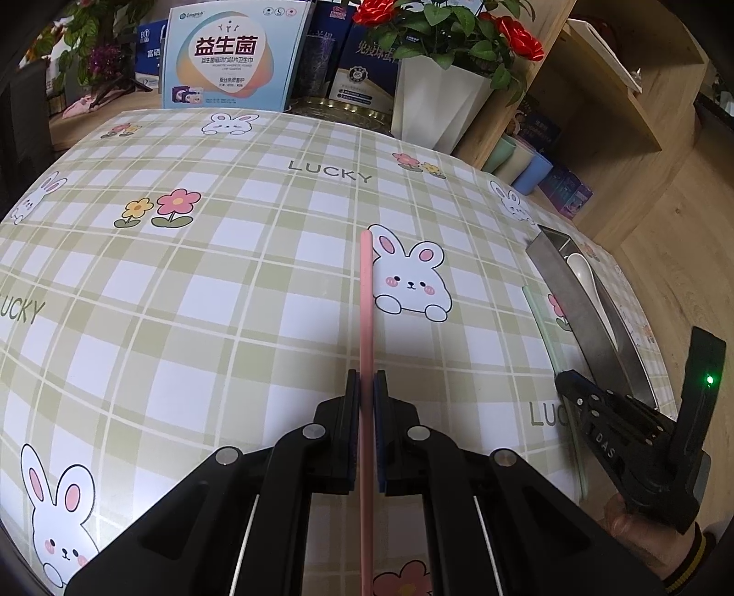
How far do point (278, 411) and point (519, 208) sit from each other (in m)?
0.474

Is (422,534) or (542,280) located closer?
(422,534)

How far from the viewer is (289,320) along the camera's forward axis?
0.545 feet

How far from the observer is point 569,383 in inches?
7.28

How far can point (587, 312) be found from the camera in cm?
23.6

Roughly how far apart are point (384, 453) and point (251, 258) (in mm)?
158

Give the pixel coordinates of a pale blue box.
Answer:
(225,55)

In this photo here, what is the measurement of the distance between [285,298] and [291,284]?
12 mm

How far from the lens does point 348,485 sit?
0.064 meters

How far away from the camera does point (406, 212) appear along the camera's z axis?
0.275 m

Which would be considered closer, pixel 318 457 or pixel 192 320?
pixel 318 457

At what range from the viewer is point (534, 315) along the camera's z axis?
24.9 cm

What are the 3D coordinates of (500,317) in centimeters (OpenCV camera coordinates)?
(11.9, 1.1, 22.7)

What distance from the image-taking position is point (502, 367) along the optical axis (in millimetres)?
196

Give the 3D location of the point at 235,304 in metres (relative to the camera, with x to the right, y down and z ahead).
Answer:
(-0.079, -0.001, 0.160)

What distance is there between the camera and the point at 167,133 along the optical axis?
25.4cm

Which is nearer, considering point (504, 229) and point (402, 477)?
point (402, 477)

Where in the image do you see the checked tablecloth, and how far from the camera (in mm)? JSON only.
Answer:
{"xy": [192, 321], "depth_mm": 144}
